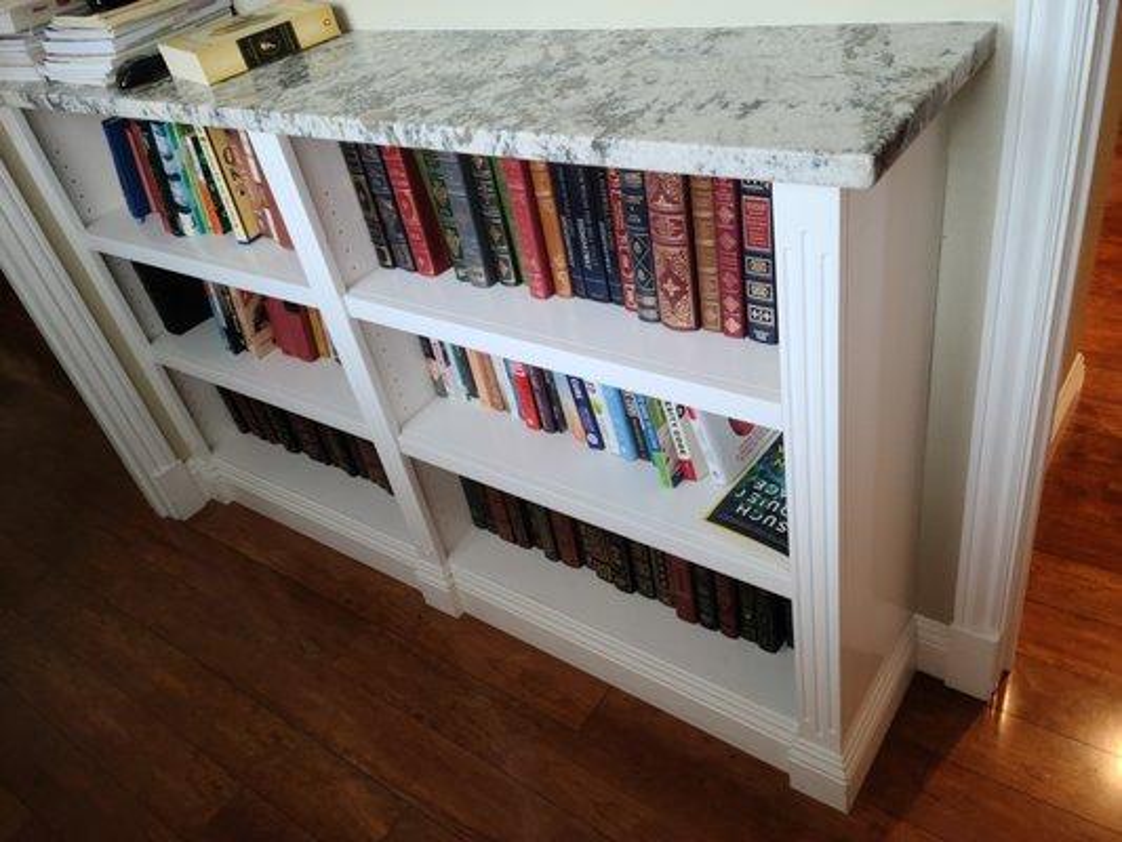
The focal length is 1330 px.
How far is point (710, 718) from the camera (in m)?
2.322
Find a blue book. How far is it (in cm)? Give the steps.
Location: (127, 167)
Edges: (110, 118), (142, 217)
Apparent size = sqrt((142 - 110)^2 + (217 - 118)^2) = 104 px
True size: about 20.8 cm
Distance from the camera = focal length * true size / apparent size = 1330 * 20.8 / 104 = 266.0 cm
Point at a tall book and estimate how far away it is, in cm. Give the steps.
Location: (758, 262)
Edges: (754, 182), (767, 344)
Apparent size = sqrt((767 - 754)^2 + (344 - 182)^2) = 163 px
True size: about 22.1 cm
Distance from the camera = focal length * true size / apparent size = 1330 * 22.1 / 163 = 180.3 cm
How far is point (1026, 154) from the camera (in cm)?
173.4
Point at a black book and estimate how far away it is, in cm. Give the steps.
Location: (640, 243)
Edges: (630, 171), (651, 321)
Apparent size = sqrt((651 - 630)^2 + (321 - 171)^2) = 151 px
True size: about 21.6 cm
Distance from the camera = focal length * true size / apparent size = 1330 * 21.6 / 151 = 190.3 cm
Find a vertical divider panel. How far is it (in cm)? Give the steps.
Location: (356, 361)
Edges: (264, 133), (453, 613)
Apparent size = sqrt((453 - 264)^2 + (613 - 133)^2) = 516 px
True size: about 88.7 cm
Distance from the camera = focal length * true size / apparent size = 1330 * 88.7 / 516 = 228.6 cm
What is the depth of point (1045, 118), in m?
1.700
